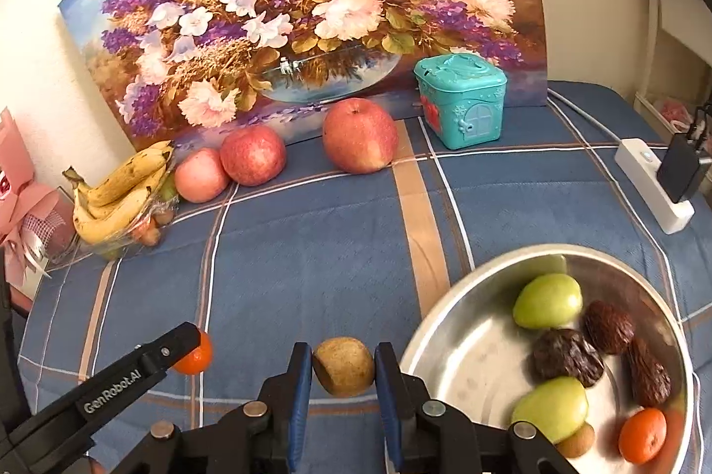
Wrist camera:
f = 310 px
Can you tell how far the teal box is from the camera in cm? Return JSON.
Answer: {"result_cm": 21.5}
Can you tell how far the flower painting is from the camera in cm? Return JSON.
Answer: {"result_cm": 23.8}
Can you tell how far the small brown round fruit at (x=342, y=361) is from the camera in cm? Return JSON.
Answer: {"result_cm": 10.8}
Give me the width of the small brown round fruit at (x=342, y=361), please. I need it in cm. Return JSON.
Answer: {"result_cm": 2.2}
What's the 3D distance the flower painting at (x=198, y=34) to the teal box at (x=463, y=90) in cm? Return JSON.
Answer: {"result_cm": 29.1}
